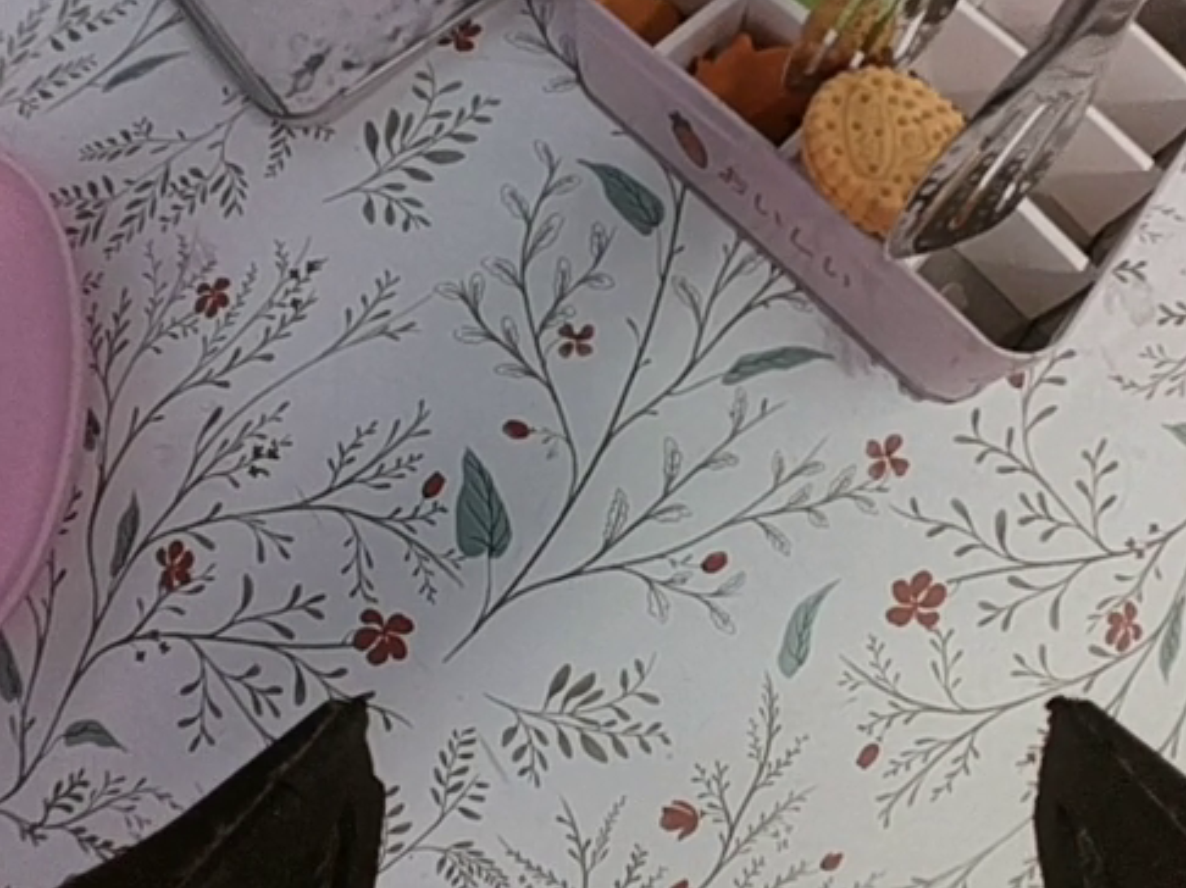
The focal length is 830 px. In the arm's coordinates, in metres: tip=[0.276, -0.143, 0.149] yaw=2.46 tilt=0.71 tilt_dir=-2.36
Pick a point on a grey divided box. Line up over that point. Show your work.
Grey divided box: at (1057, 254)
Going straight down, the gripper lands at: (662, 638)
Offset right in the image ≈ 0.108 m
Offset up in the image ≈ 0.106 m
Image right, in the arm's axes = (cos(yaw), sin(yaw)) = (cos(2.46), sin(2.46)) = (-0.777, 0.630)
Image up, in the arm's axes = (-sin(yaw), cos(yaw)) = (-0.630, -0.777)
Move = offset right × image right + offset up × image up = 0.108 × (-0.777, 0.630) + 0.106 × (-0.630, -0.777) = (-0.151, -0.014) m
Target = tip + move = (0.276, -0.143) + (-0.151, -0.014) = (0.125, -0.157) m
Length of the move = √((-0.151)² + (-0.014)²) = 0.152 m
Lined up before the move (within 0.02 m)? 0.152 ≥ 0.02, so no
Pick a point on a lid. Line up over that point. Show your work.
Lid: at (6, 291)
Going straight down, the gripper lands at: (662, 638)
Offset right in the image ≈ -0.249 m
Offset up in the image ≈ 0.103 m
Image right, in the arm's axes = (cos(yaw), sin(yaw)) = (cos(2.46), sin(2.46)) = (-0.777, 0.630)
Image up, in the arm's axes = (-sin(yaw), cos(yaw)) = (-0.630, -0.777)
Move = offset right × image right + offset up × image up = -0.249 × (-0.777, 0.630) + 0.103 × (-0.630, -0.777) = (0.129, -0.237) m
Target = tip + move = (0.276, -0.143) + (0.129, -0.237) = (0.405, -0.380) m
Length of the move = √(0.129² + (-0.237)²) = 0.270 m
Lined up before the move (within 0.02 m)? 0.270 ≥ 0.02, so no
